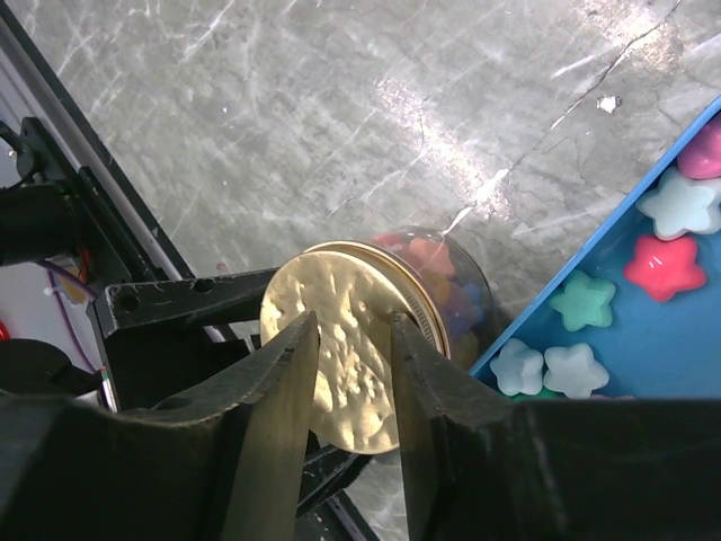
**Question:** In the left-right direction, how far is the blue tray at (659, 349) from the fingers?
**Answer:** 113 mm right

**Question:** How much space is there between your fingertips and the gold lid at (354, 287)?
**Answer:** ~14 mm

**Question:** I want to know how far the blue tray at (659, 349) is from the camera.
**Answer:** ~162 mm

